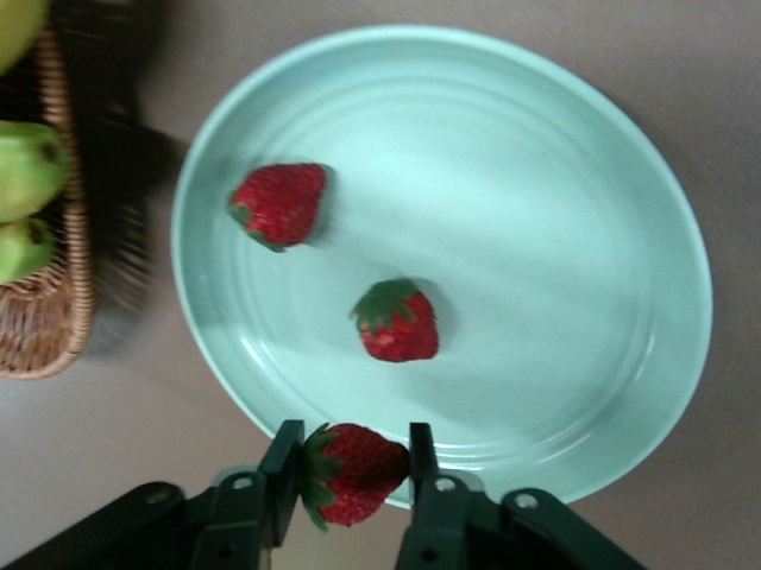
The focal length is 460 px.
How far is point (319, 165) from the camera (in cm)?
17.7
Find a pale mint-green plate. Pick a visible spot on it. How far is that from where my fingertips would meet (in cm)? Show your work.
Where the fingertips would meet: pixel (355, 464), depth ≈ 16.4 cm
Pale mint-green plate: pixel (618, 179), depth ≈ 13.7 cm
Ahead = object depth − fingertip depth = 13.7 − 16.4 = -2.7 cm
Right of the fingertips ≈ 8.0 cm
Down from the fingertips ≈ -9.5 cm
Total distance = √(ahead² + right² + down²) = √((-2.7)² + 8.0² + (-9.5)²) = 12.7 cm
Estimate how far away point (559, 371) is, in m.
0.180
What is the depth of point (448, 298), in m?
0.185
